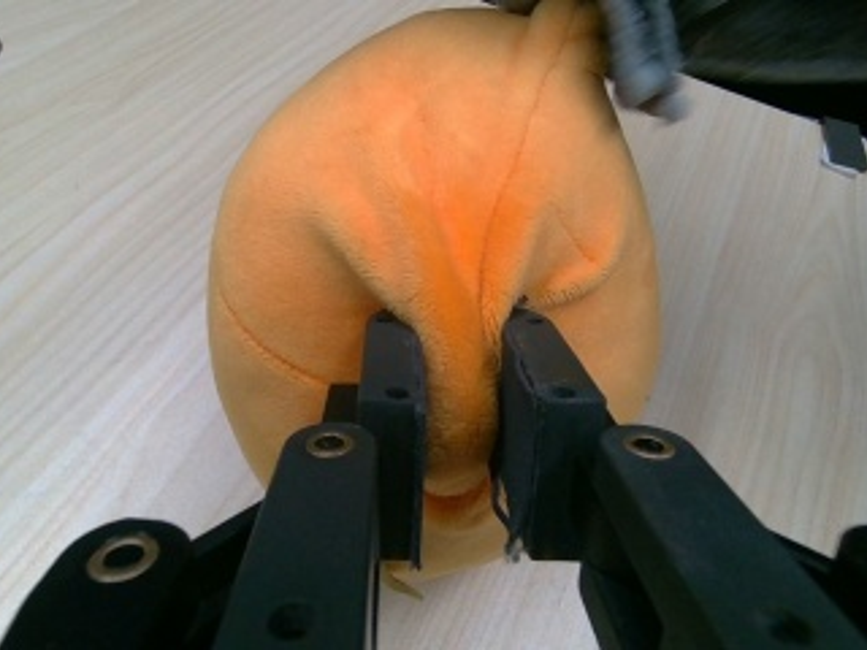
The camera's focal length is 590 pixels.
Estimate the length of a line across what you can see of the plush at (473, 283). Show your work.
True span ≈ 8.8 cm
Endpoints: (213, 345), (651, 242)
Apparent span = √((651 - 213)² + (345 - 242)²) = 450 px
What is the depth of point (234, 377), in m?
0.12
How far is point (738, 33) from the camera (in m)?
0.13
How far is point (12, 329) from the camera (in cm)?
22.3
